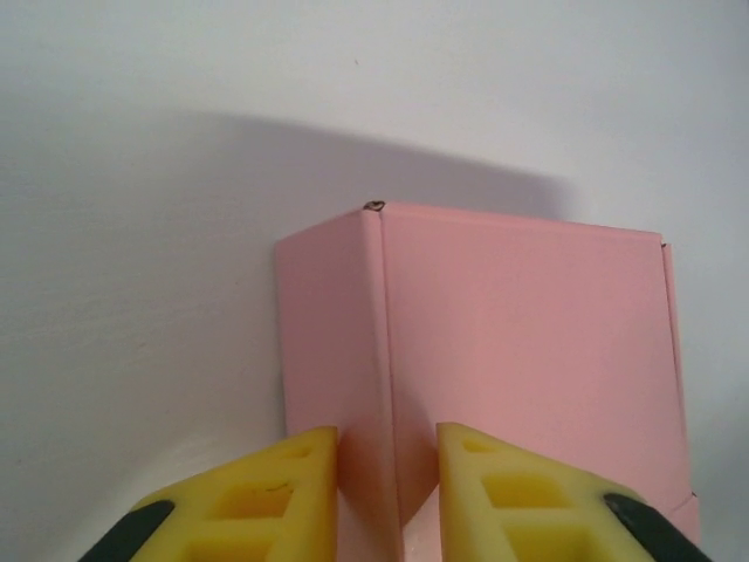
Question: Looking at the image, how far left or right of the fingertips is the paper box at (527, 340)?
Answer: right 3.6 cm

